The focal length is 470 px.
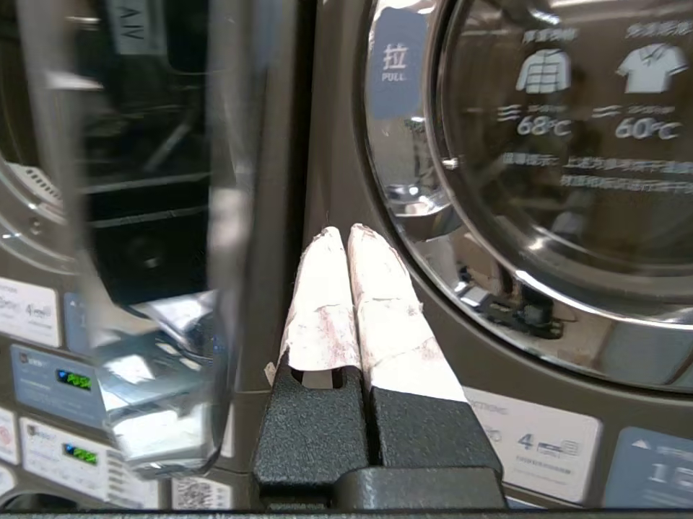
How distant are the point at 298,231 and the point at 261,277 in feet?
0.244

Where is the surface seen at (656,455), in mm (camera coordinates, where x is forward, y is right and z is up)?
(445, 277, -177)

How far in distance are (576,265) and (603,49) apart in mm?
177

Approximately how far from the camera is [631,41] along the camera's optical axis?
38.4cm

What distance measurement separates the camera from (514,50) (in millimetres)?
409

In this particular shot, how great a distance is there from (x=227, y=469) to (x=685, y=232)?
596 mm

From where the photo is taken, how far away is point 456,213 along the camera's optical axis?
447 millimetres

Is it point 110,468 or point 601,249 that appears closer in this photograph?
point 601,249

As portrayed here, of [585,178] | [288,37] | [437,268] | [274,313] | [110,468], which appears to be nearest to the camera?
[585,178]

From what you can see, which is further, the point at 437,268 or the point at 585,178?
the point at 437,268

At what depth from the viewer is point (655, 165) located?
397mm

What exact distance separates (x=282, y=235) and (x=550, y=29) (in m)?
0.342

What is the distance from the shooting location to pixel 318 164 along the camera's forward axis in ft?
1.682

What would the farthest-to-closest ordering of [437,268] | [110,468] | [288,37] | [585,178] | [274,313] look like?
[110,468], [274,313], [288,37], [437,268], [585,178]

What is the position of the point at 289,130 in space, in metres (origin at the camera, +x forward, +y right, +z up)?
(0.548, -0.068, 0.151)

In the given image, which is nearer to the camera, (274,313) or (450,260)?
(450,260)

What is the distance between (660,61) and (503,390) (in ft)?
1.013

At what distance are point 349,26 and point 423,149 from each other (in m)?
0.145

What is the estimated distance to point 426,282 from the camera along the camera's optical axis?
47.7cm

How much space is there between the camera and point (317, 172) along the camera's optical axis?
1.687ft

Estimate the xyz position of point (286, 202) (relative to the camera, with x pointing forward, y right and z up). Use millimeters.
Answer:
(570, -74, 69)

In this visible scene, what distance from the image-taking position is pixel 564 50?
1.308 ft

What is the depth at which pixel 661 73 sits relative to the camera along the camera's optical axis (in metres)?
0.382
